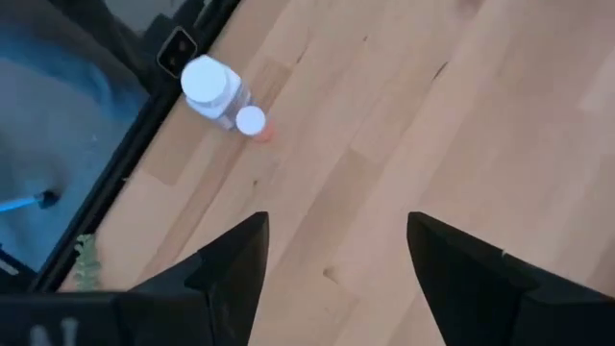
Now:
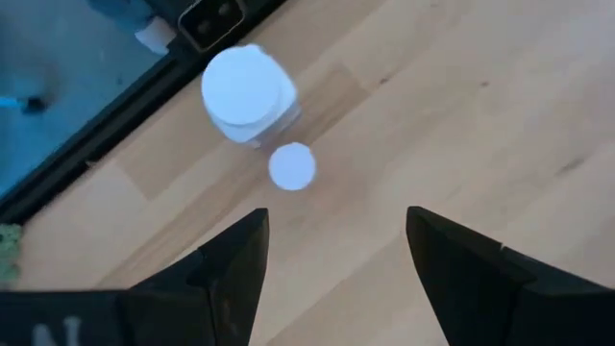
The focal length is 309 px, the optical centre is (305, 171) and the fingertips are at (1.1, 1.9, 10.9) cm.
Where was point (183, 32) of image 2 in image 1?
[162, 67]
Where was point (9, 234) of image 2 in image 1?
[86, 240]
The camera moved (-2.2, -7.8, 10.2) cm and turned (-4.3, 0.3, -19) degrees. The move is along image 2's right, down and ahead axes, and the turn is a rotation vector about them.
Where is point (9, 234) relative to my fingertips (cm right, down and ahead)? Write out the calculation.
Same point in image 1: (86, 240)
Lens distortion: small
With the camera's turn undone = (86, 240) rotated by (4.3, -0.3, 19) degrees = (78, 142)
Shift in y = 142 - 234 = -92 px
Pixels from centre = 142 - 171 = -29 px
Depth = (focal length * move down - pixels from centre * move ahead) / shift = (309 * (-7.8) - (-29) * 10.2) / (-92) = (-2410.2 - (-295.8)) / (-92) = -2114.4 / (-92) = 23.0 cm
Right of the camera ~ -22.3 cm
Down from the camera ~ 4.8 cm
From the fingertips = (right, down, depth) - fingertips = (-22.3, 4.8, 23.0) - (1.1, 1.9, 10.9) = (-23.4, 2.9, 12.1) cm
Between the fingers? no
